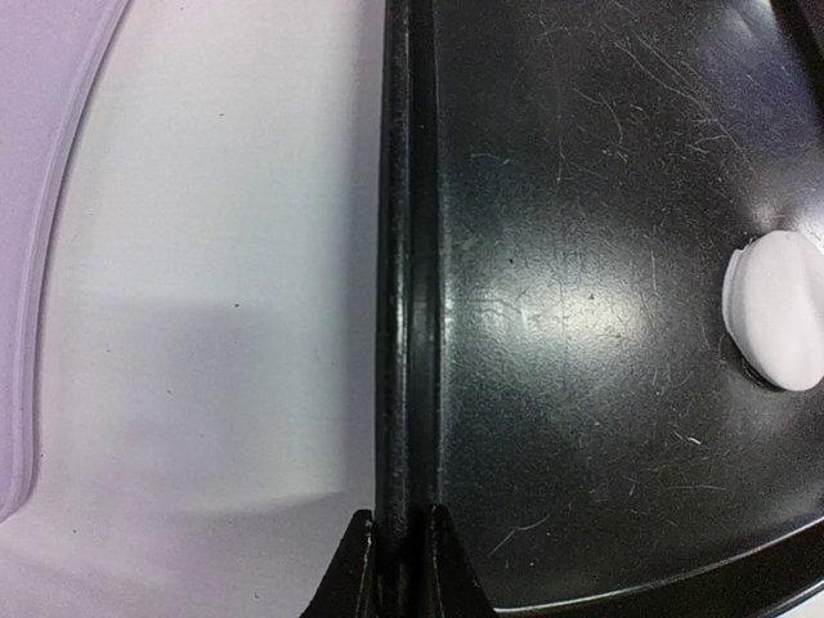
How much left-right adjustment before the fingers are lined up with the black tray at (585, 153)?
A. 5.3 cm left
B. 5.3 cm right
B
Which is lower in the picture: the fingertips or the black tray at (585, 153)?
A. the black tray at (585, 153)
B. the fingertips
B
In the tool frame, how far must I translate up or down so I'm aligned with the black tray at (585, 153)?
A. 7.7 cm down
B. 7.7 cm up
B
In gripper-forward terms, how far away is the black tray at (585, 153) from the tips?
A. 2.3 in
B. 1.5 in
A
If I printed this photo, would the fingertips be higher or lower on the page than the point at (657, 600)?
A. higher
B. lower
A
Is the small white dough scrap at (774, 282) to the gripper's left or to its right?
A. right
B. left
A
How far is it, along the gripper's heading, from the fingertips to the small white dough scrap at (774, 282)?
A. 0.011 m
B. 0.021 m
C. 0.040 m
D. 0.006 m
C
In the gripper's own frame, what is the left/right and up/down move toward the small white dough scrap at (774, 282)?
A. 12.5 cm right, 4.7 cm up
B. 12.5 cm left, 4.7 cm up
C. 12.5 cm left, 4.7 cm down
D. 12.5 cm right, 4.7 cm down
A
